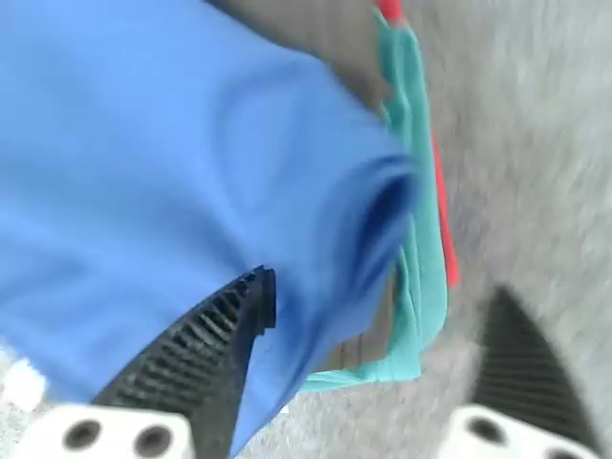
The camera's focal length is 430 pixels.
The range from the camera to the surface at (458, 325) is 227 millimeters.
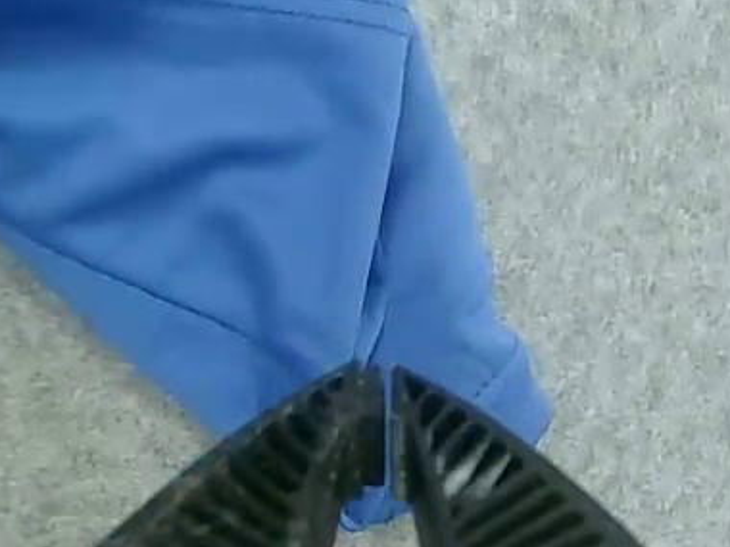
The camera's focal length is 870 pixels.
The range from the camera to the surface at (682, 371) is 289 millimeters.
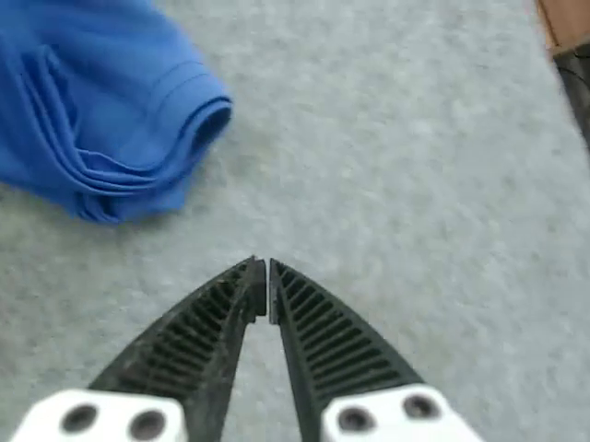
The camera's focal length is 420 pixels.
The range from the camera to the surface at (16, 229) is 199 millimeters.
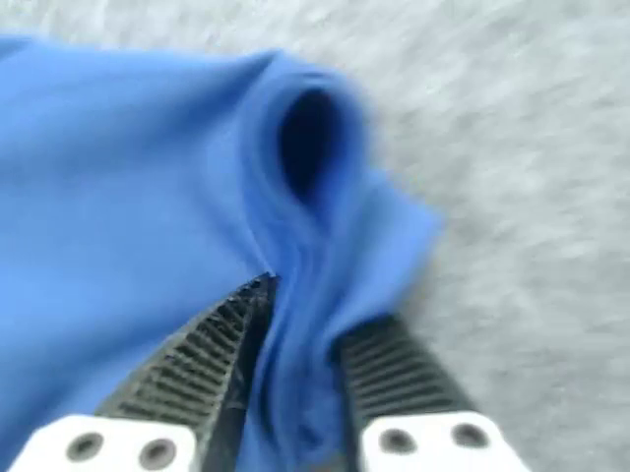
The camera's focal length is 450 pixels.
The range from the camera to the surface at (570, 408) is 122 millimeters.
